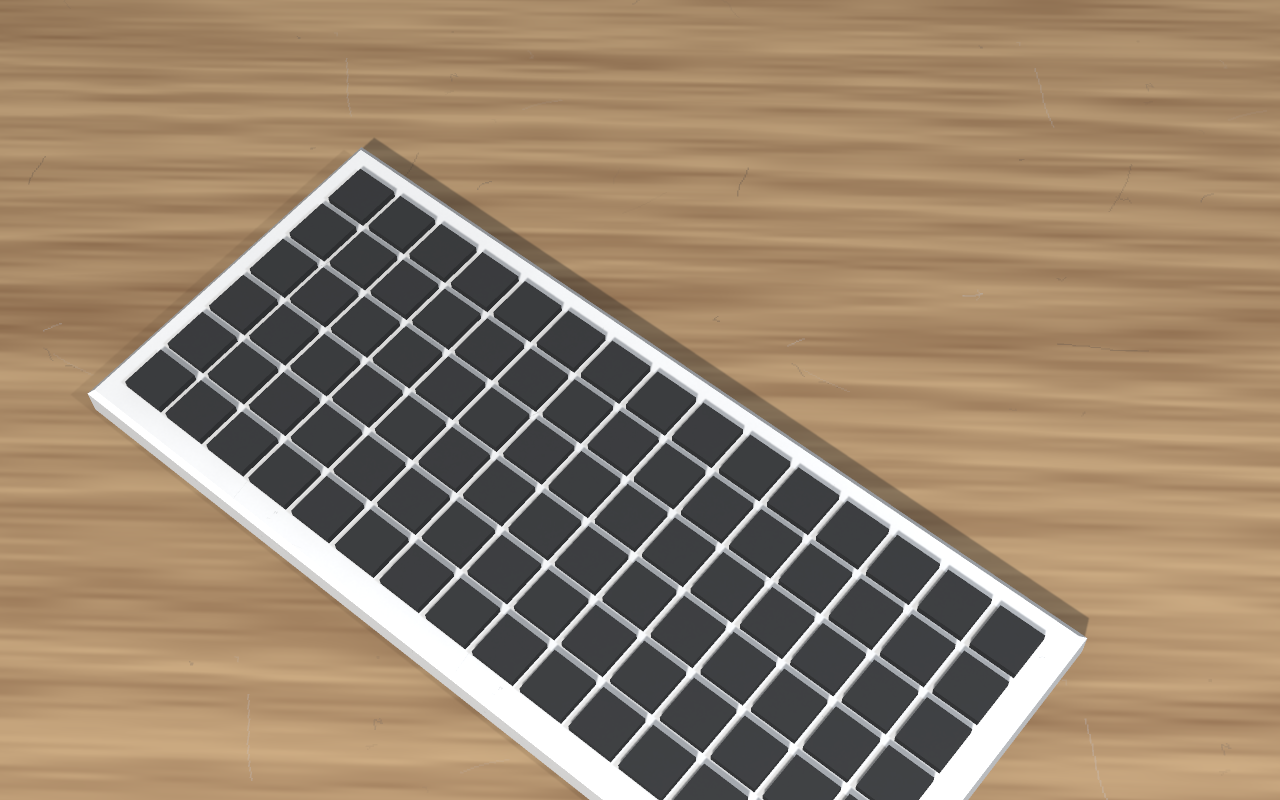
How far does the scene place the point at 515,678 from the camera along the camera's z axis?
592 millimetres

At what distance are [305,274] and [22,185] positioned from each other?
0.399ft

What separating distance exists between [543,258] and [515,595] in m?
0.136

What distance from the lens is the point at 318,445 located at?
25.02 inches

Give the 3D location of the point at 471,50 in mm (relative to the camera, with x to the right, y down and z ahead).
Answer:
(-62, -130, 741)

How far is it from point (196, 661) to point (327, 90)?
0.228 m

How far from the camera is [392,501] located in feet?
2.048

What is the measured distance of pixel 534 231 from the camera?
69.8 cm

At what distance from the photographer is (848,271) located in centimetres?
68.5

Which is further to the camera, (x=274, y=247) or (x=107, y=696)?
(x=274, y=247)

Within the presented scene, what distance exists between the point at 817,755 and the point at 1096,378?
170 millimetres

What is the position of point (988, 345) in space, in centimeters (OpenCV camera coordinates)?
(11.6, -1.8, 66.8)

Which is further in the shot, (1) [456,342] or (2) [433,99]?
(2) [433,99]

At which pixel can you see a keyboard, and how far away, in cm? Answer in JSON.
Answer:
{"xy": [577, 519], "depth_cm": 61.9}

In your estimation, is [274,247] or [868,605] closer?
[868,605]

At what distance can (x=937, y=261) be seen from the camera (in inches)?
27.02

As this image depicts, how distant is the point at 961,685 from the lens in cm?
58.7

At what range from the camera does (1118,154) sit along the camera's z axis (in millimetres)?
708
